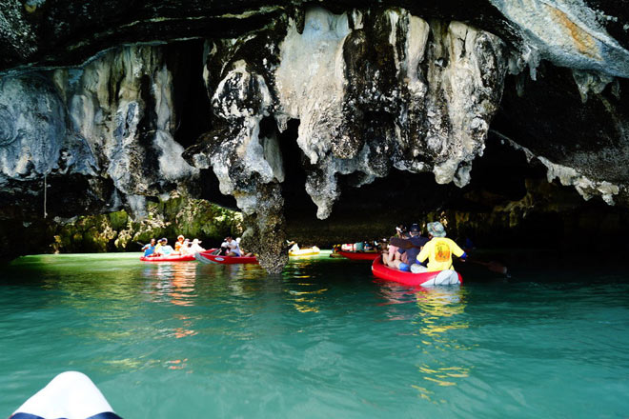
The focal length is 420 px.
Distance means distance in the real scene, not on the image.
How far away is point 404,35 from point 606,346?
461 centimetres

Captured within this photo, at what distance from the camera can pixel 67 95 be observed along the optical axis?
24.2 feet

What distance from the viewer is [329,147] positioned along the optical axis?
21.5 ft

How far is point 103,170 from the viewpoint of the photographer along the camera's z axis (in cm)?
859

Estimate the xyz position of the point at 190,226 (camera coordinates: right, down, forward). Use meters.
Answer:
(-8.04, 1.08, 26.89)

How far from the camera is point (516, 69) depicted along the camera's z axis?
18.8 ft

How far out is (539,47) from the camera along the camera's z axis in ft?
16.1

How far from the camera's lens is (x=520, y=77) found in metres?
6.18

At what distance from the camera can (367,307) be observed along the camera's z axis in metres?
6.46

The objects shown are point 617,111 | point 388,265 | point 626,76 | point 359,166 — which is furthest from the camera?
point 388,265

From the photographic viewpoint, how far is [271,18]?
6.33 m

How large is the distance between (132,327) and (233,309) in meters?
1.62

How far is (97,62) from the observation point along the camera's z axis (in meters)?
7.09

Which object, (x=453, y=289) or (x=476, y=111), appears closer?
(x=476, y=111)

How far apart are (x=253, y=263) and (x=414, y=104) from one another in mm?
12616

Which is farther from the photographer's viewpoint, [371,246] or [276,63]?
[371,246]

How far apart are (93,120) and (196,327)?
15.7 feet

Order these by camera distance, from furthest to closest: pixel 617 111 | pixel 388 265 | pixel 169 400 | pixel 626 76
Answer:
pixel 388 265 > pixel 617 111 > pixel 626 76 > pixel 169 400

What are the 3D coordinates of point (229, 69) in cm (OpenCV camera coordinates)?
(-137, -225, 670)

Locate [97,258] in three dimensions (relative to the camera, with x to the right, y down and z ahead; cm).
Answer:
(-1183, 268, 2270)

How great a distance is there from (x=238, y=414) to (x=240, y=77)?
16.8 feet

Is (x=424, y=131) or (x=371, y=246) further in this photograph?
(x=371, y=246)

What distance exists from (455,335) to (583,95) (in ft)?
11.6
